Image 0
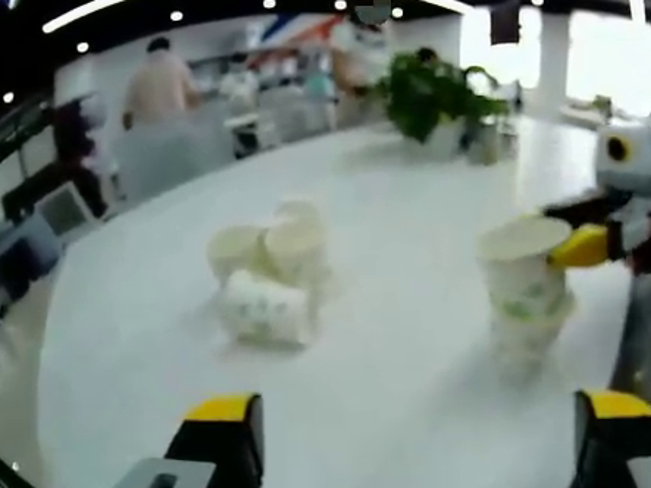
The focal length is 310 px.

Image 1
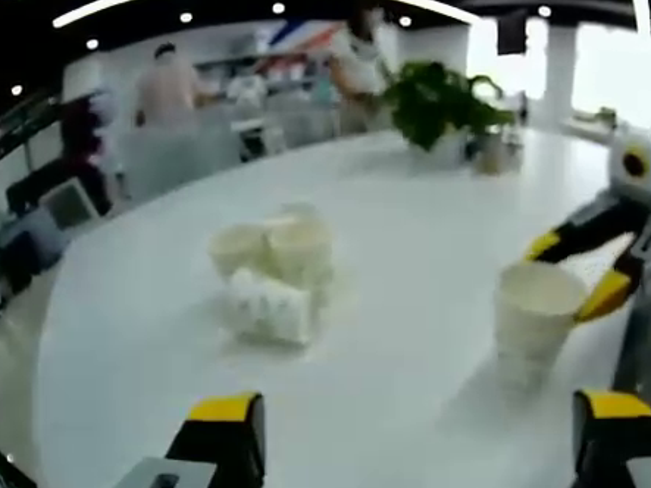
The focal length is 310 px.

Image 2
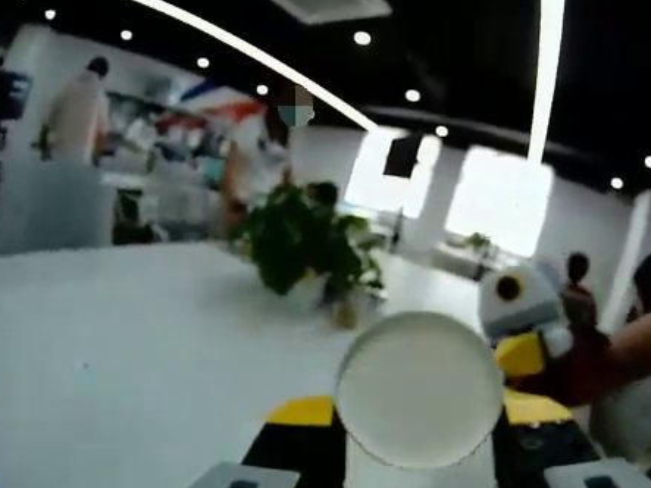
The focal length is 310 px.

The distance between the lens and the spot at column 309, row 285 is 785 millimetres.
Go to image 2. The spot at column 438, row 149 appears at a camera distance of 5247 millimetres.
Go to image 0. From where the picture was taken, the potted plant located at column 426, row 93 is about 676 millimetres away.
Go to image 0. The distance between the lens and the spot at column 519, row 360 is 207 millimetres.
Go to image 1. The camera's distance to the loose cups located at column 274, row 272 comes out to 341 millimetres.
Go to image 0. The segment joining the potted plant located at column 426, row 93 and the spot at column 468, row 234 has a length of 424 millimetres.
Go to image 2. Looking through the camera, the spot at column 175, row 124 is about 4435 millimetres away.
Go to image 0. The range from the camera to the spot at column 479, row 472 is 162 millimetres.
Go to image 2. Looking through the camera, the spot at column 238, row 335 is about 625 millimetres away.
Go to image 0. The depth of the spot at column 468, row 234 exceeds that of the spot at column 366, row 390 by 194 millimetres.
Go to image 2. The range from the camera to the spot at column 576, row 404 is 214 millimetres.
